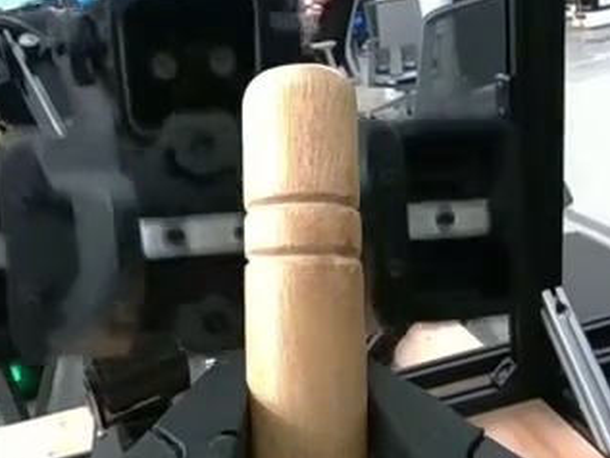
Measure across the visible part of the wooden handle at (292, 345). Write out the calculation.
True span: about 1.7 cm
Opposite edges: (245, 346), (364, 345)
Apparent span = sqrt((364 - 245)^2 + (346 - 345)^2) = 119 px
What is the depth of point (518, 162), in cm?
18.9
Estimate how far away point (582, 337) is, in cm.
53.3
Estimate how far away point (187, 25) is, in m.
0.188
